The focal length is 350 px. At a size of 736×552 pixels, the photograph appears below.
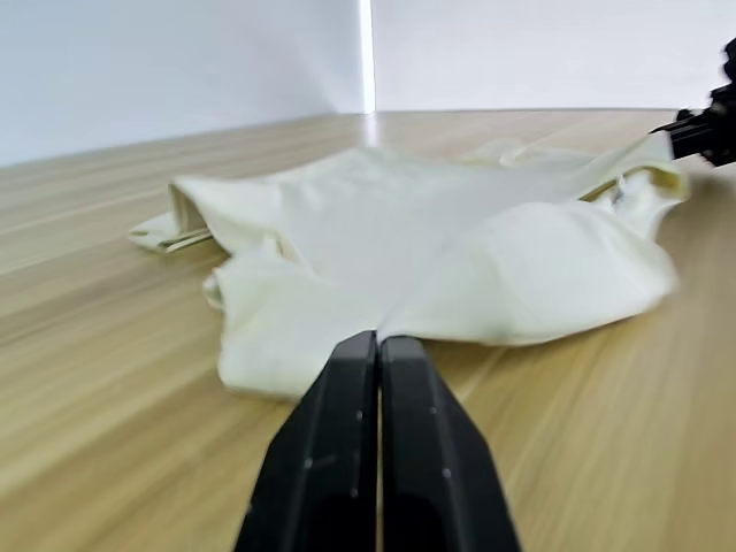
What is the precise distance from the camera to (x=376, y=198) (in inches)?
11.27

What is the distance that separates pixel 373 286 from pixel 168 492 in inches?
4.56

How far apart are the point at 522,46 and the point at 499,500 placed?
949 millimetres

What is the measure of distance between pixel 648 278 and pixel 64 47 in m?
0.76

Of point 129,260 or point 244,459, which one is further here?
point 129,260

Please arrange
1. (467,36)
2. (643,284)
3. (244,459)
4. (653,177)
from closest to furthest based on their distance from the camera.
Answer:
1. (244,459)
2. (643,284)
3. (653,177)
4. (467,36)

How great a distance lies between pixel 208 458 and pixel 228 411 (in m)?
0.02

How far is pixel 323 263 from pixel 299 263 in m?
0.02

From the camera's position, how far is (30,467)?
126mm

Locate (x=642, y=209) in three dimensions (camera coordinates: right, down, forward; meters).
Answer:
(0.162, -0.052, 0.210)

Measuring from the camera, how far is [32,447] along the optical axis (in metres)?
0.13

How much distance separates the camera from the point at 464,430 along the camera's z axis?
0.06m

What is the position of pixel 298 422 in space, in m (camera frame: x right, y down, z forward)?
(-0.014, 0.023, 0.064)

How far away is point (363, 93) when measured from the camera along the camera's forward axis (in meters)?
0.93

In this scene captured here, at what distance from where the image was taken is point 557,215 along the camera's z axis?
16.6 cm

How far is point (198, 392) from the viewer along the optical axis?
145 millimetres

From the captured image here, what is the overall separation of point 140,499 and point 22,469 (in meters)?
0.05

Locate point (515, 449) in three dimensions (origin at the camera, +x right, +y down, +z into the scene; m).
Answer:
(0.045, 0.049, 0.112)

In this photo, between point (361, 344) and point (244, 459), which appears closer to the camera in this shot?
point (361, 344)

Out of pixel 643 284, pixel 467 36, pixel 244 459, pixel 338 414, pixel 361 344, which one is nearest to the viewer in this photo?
pixel 338 414

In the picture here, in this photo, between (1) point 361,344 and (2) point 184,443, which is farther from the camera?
(2) point 184,443

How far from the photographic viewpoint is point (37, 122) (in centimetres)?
50.5

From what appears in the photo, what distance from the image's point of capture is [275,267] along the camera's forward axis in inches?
6.39
